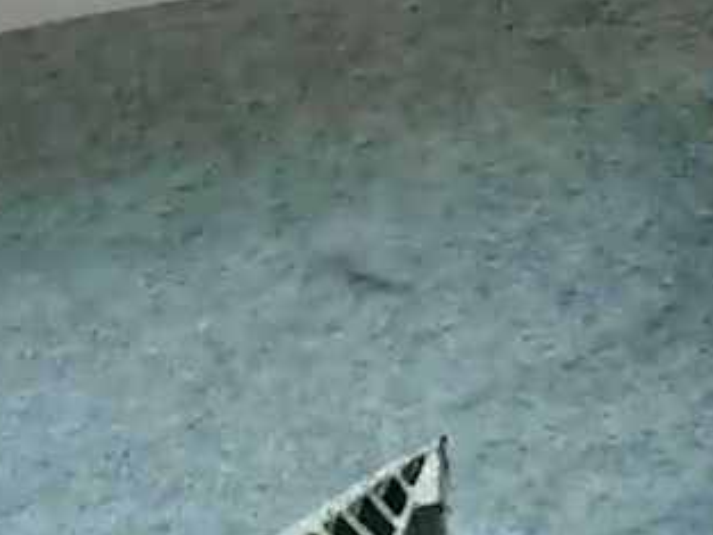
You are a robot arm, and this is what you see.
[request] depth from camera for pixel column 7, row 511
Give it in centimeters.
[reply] 30.5 centimeters
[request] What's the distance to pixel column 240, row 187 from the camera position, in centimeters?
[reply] 37.6 centimeters
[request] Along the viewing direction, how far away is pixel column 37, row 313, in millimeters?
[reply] 360 millimeters
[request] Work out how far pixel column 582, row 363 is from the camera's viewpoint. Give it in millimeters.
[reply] 281 millimeters
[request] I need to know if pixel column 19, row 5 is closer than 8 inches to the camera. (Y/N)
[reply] N
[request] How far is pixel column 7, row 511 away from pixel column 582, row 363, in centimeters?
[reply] 16.9 centimeters
